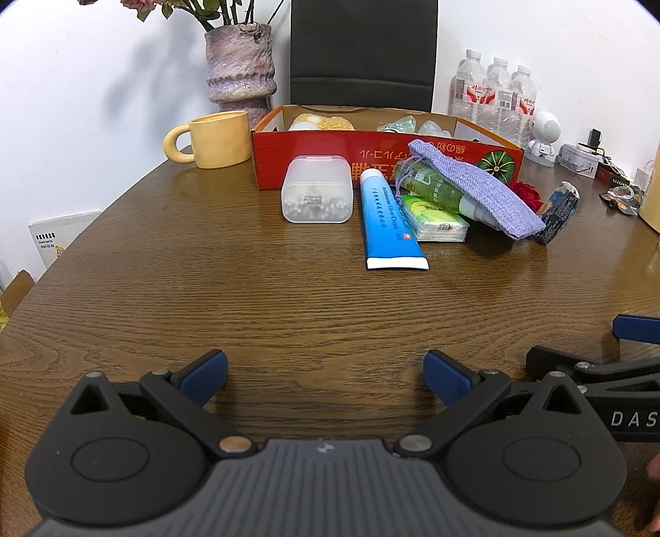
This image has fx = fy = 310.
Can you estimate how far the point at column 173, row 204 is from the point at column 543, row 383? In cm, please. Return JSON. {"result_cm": 36.9}
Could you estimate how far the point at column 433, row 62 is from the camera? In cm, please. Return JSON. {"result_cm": 41.1}
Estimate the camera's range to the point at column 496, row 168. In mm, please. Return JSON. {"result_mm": 315}
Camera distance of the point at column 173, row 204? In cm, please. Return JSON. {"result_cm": 32.2}
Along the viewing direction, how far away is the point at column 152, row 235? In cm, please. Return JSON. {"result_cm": 26.6}
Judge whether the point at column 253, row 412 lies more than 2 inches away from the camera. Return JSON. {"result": true}
